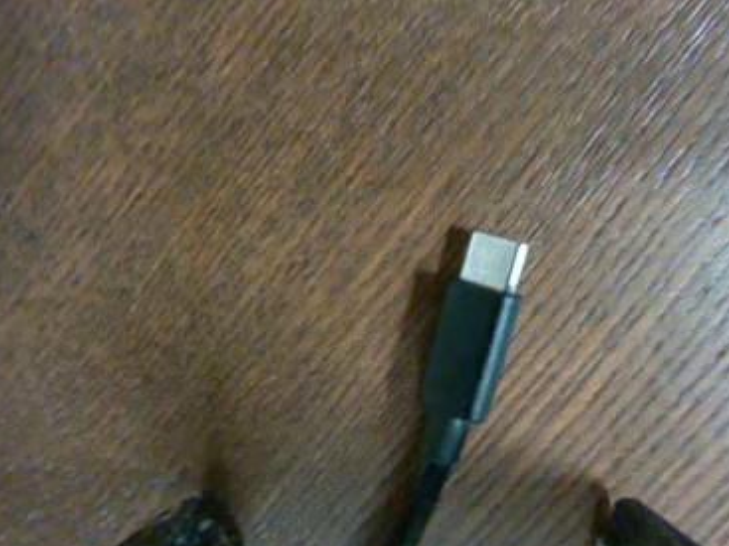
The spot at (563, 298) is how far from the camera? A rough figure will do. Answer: 0.10m
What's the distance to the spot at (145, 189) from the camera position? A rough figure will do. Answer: 0.10m
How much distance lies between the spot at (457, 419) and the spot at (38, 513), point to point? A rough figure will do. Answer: 0.07m
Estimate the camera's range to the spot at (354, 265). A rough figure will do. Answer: 0.10m
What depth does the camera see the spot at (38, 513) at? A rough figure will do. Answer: 0.11m
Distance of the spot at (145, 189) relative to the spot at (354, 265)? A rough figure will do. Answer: 0.03m
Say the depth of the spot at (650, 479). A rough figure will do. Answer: 0.10m
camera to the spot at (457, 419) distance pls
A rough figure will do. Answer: 0.10m
